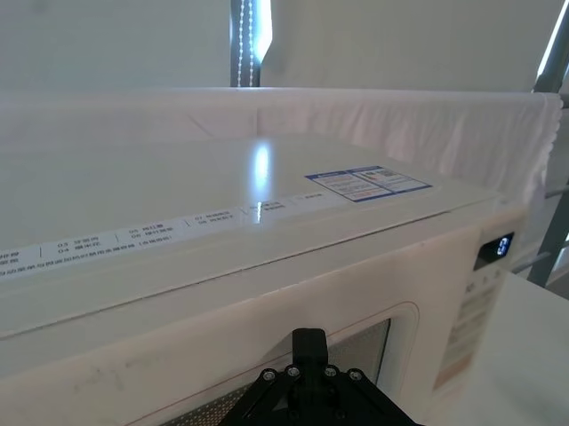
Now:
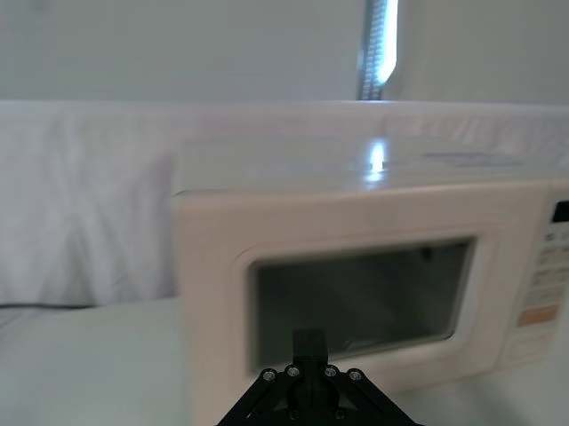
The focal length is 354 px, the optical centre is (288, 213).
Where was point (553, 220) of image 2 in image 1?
[474, 268]
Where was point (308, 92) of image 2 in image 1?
[165, 72]
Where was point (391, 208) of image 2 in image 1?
[252, 328]
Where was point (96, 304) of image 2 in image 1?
out of view
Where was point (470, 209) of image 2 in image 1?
[380, 287]
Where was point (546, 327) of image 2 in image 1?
[460, 376]
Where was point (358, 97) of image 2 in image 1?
[232, 79]
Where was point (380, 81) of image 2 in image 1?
[257, 58]
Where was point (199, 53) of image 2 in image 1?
out of view
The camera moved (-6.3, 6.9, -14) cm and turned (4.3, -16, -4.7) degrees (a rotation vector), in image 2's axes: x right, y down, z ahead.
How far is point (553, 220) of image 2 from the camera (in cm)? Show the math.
Match in image 1: (474, 268)
Lens distortion: small
Without the rotation = (474, 268) rotated by (-4.3, 16, 4.7) degrees = (624, 335)
Shift in y = 335 − 220 = 115 px
Pixels from centre = 335 − 213 = 122 px
Depth = (focal length × move down − pixels from centre × move ahead) ÷ shift = (354 × 6.9 − 122 × (-14)) ÷ 115 = (2442.6 − (-1708)) ÷ 115 = 4150.6 ÷ 115 = 36.1 cm
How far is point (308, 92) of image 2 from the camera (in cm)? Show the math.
Match in image 1: (165, 72)
Lens distortion: small
Without the rotation = (165, 72) rotated by (-4.3, 16, 4.7) degrees = (280, 103)
Shift in x = 280 − 308 = -28 px
Pixels from centre = 280 − 288 = -8 px
Depth = (focal length × move right − pixels from centre × move ahead) ÷ shift = (354 × (-6.3) − (-8) × (-14)) ÷ (-28) = (-2230.2 − 112) ÷ (-28) = -2342.2 ÷ (-28) = 83.6 cm
